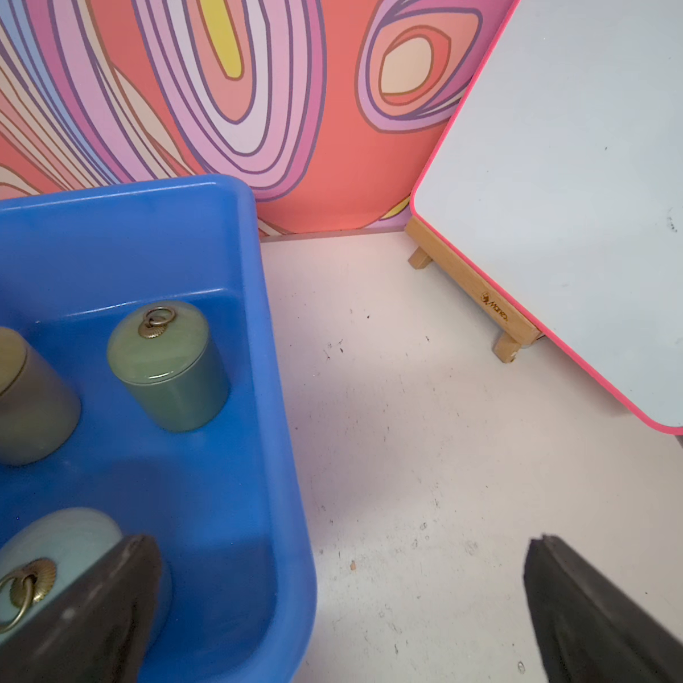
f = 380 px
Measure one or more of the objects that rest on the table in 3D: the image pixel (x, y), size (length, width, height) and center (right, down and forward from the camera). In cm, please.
1. wooden stand: [518, 332], [19.5, 2.5, 5.8], [13.6, -5.4, 43.2] cm

